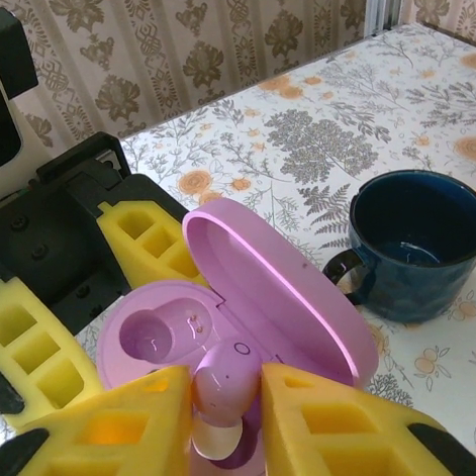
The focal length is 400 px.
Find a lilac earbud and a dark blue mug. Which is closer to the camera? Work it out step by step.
Lilac earbud: pixel (225, 384), depth ≈ 8.4 cm
Dark blue mug: pixel (421, 225), depth ≈ 31.8 cm
Compare the depths: 8.4 < 31.8
Closer to the camera: lilac earbud
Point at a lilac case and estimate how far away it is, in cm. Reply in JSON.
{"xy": [269, 298], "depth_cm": 11.6}
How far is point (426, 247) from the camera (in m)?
0.329
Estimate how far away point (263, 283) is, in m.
0.115
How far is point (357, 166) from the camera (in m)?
0.430
